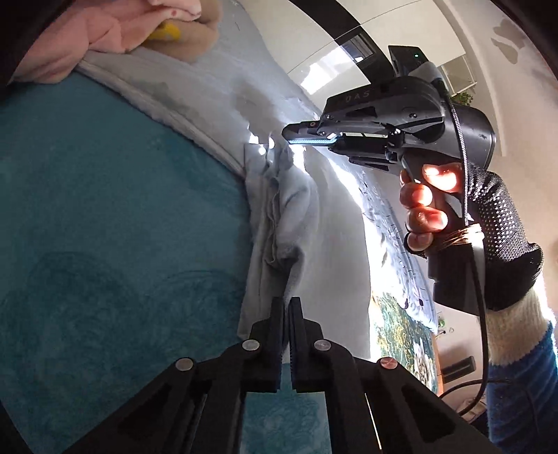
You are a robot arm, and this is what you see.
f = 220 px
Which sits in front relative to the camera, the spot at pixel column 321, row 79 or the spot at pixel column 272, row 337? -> The spot at pixel column 272, row 337.
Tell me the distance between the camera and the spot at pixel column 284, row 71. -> Around 108 cm.
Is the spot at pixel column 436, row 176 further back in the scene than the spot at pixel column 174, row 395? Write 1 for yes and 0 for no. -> 1
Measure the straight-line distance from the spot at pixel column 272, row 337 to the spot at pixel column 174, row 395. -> Around 5 cm.
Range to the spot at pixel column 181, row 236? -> Around 14 cm.
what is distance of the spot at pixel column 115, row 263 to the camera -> Around 9 cm.
